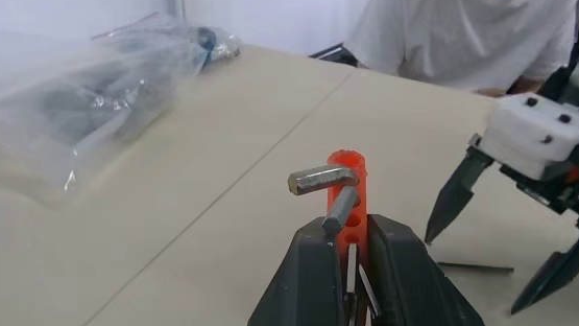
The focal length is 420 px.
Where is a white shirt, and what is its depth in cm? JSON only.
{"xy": [432, 26], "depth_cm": 90.3}
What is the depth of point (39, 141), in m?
0.361
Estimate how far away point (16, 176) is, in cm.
36.7
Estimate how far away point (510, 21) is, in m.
0.886
